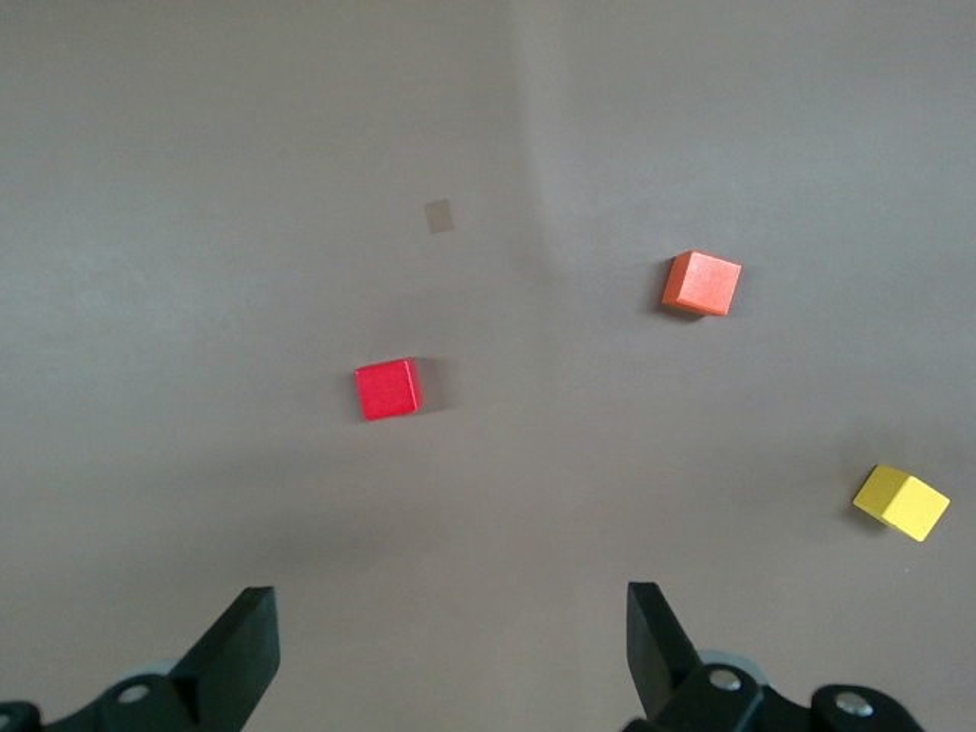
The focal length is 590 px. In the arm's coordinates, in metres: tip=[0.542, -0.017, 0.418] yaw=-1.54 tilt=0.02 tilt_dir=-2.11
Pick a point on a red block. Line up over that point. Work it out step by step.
Red block: at (388, 385)
Going straight down, the gripper lands at: (475, 393)
Offset right in the image: about -0.080 m
Offset up in the image: about 0.016 m
Image right, in the arm's axes = (cos(yaw), sin(yaw)) = (cos(-1.54), sin(-1.54)) = (0.031, -1.000)
Image up, in the arm's axes = (-sin(yaw), cos(yaw)) = (1.000, 0.031)
Move = offset right * image right + offset up * image up = -0.080 * (0.031, -1.000) + 0.016 * (1.000, 0.031) = (0.014, 0.080) m
Target = tip + move = (0.542, -0.017) + (0.014, 0.080) = (0.556, 0.063) m
Length of the move = sqrt(0.014^2 + 0.080^2) = 0.081 m
Lined up to begin with (within 0.02 m)? 0.081 >= 0.02, so no
